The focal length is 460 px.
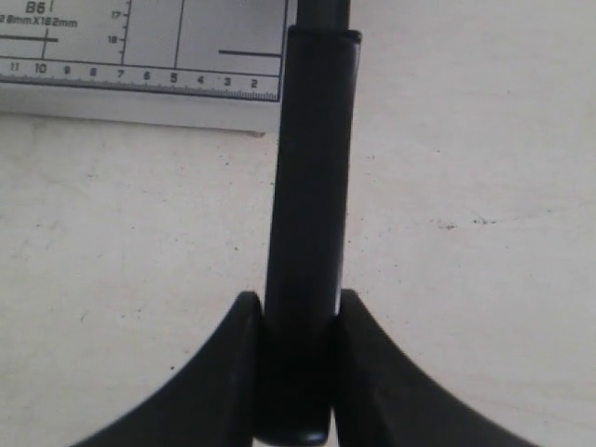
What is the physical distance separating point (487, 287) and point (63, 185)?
20.8 centimetres

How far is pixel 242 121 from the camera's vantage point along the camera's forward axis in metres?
0.205

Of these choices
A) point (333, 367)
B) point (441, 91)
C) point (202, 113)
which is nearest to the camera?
point (333, 367)

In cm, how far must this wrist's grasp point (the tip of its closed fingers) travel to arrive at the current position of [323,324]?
2.1

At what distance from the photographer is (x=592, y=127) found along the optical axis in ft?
0.720

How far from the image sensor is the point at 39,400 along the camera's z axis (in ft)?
0.696

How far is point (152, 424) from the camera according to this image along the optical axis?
0.212 ft

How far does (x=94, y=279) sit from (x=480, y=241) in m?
0.184

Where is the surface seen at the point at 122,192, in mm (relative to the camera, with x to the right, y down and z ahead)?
(-86, -5, 227)

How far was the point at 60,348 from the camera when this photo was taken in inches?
8.52

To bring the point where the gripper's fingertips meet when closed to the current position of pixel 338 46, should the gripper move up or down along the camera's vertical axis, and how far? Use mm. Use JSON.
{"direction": "up", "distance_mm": 68}

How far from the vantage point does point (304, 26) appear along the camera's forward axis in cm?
10.8

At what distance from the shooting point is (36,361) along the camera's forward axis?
0.706 ft

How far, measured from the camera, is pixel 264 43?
18.5 cm

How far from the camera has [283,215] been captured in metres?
0.105

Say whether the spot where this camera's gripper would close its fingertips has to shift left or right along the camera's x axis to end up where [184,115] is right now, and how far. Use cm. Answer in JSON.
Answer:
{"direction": "left", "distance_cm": 4.9}

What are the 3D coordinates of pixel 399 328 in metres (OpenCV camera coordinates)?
(0.047, 0.057, 0.211)

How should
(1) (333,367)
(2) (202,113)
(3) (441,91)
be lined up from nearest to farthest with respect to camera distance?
1. (1) (333,367)
2. (2) (202,113)
3. (3) (441,91)

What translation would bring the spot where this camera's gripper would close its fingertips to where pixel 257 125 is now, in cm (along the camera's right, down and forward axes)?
(-1.7, -6.7, 8.7)

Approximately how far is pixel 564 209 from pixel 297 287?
169mm

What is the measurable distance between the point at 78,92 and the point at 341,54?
13.8cm

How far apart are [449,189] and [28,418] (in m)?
0.221

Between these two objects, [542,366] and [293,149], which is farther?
[542,366]

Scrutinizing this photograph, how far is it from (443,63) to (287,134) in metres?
0.152

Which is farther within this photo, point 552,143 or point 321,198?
point 552,143

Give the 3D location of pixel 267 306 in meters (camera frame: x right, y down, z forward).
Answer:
(-0.007, 0.024, 0.104)

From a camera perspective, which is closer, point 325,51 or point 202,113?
point 325,51
